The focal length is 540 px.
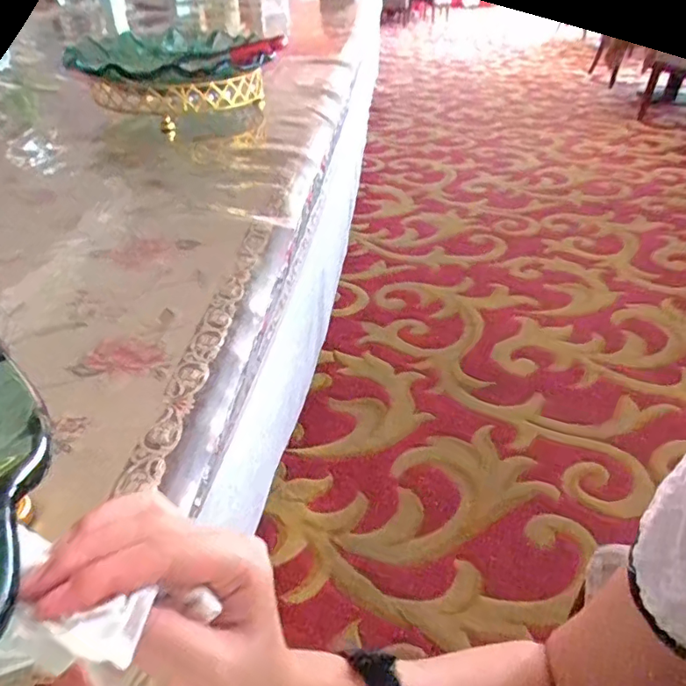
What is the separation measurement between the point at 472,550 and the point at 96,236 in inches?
40.06

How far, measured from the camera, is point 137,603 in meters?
0.196

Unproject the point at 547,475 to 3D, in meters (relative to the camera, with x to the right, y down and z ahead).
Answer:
(0.503, 0.324, 1.333)

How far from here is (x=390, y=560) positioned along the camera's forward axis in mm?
1195

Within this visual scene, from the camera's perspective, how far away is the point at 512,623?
1.028 m

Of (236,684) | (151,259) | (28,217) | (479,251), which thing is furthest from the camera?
(479,251)

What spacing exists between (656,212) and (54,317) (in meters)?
2.736

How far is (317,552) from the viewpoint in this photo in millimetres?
1140

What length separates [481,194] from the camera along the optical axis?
2722 millimetres

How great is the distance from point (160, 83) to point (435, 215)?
6.449ft

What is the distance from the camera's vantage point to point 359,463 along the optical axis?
1.371 m

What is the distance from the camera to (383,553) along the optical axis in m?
1.196

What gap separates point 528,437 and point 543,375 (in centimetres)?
26.9

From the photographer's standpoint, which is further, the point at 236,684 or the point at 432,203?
the point at 432,203

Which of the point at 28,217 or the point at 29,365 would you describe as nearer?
the point at 29,365

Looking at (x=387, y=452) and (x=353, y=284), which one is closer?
(x=387, y=452)

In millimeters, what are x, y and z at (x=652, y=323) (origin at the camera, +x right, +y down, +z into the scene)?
(1035, -66, 1814)

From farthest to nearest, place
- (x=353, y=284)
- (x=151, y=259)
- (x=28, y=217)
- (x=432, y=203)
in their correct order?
(x=432, y=203) > (x=353, y=284) > (x=28, y=217) > (x=151, y=259)

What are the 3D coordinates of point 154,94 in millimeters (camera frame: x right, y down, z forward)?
(-317, -419, 914)

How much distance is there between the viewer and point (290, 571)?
1.106 meters

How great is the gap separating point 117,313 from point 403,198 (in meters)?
2.491

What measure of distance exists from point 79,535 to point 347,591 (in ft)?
3.226

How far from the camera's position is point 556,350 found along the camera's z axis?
1.659 metres
